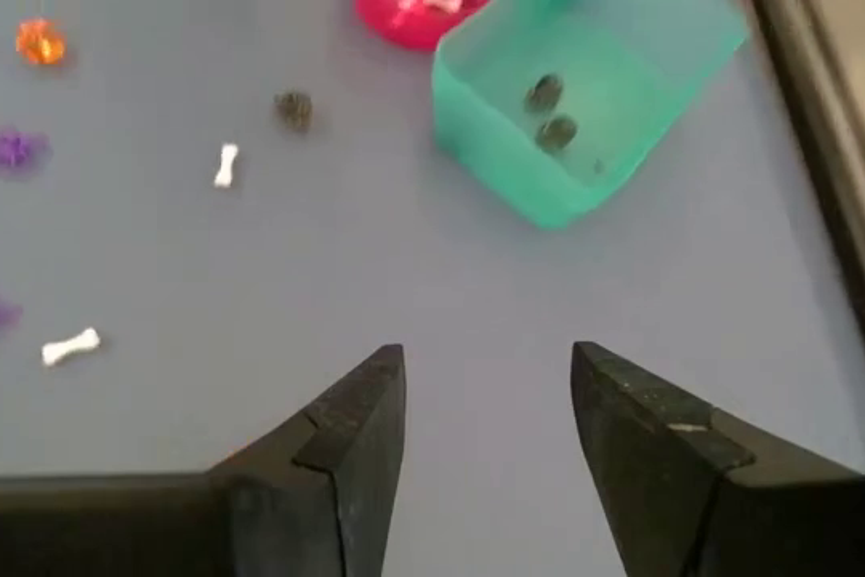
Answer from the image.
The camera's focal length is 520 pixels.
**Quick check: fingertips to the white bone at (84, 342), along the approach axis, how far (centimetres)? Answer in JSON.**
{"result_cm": 13.8}

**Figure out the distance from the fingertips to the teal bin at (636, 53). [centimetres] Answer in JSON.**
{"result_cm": 36.7}

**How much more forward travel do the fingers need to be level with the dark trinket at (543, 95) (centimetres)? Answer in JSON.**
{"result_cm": 27.6}

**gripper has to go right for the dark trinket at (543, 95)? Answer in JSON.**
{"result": true}

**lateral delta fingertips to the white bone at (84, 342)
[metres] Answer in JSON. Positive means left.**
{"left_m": 0.190}

